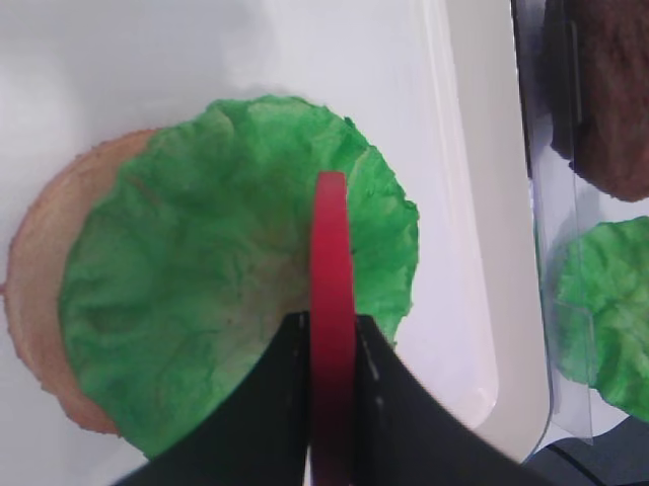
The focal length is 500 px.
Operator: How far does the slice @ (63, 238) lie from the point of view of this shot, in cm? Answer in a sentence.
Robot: The slice @ (63, 238) is at a depth of 13.2 cm.
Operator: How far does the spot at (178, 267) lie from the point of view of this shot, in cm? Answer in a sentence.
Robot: The spot at (178, 267) is at a depth of 14.0 cm.
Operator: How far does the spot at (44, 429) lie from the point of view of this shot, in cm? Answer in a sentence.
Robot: The spot at (44, 429) is at a depth of 15.9 cm.
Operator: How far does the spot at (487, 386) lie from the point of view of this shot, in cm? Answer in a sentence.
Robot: The spot at (487, 386) is at a depth of 24.7 cm.
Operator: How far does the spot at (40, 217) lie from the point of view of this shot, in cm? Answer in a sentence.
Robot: The spot at (40, 217) is at a depth of 13.1 cm.
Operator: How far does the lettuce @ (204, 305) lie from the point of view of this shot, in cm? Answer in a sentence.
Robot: The lettuce @ (204, 305) is at a depth of 14.5 cm.
